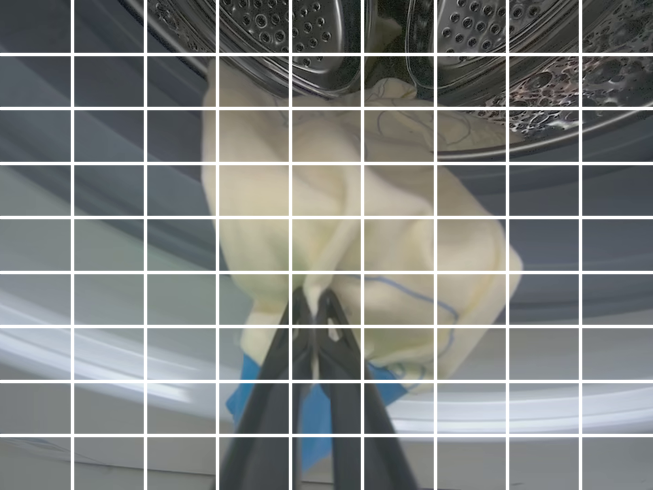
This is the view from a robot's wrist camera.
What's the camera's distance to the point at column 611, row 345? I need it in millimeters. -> ~125 millimeters.
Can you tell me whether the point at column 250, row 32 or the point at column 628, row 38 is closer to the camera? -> The point at column 628, row 38.
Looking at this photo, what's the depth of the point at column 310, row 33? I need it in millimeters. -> ~374 millimeters.
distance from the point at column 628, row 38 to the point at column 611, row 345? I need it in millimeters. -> ~293 millimeters.
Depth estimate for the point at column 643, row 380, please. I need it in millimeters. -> ~129 millimeters.
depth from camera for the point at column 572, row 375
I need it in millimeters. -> ~135 millimeters.
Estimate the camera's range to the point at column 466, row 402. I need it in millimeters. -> ~149 millimeters.
